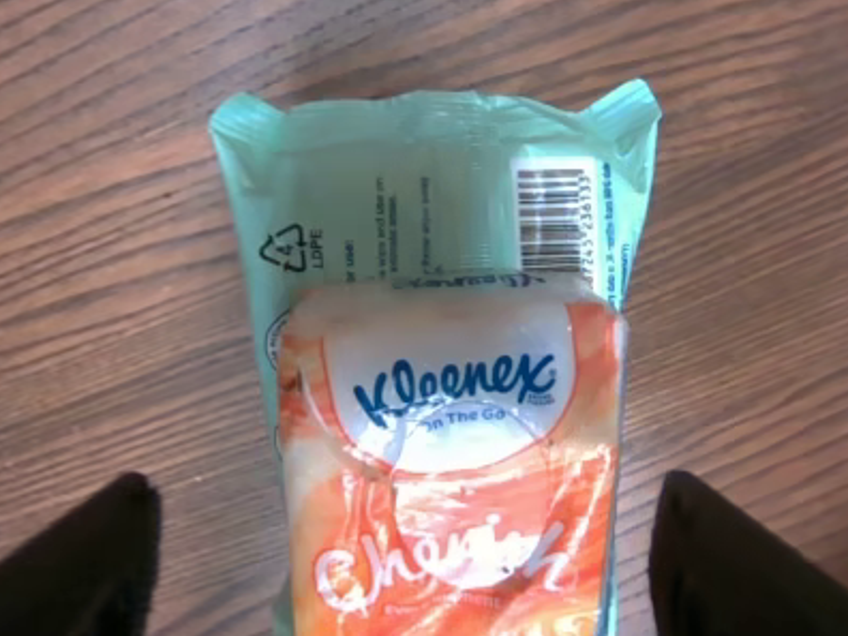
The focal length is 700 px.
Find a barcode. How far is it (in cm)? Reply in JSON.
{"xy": [555, 189], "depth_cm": 12.4}
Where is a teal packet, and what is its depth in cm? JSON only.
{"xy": [431, 189], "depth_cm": 12.2}
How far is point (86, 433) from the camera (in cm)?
24.4
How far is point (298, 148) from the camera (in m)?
0.124
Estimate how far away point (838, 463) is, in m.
0.267
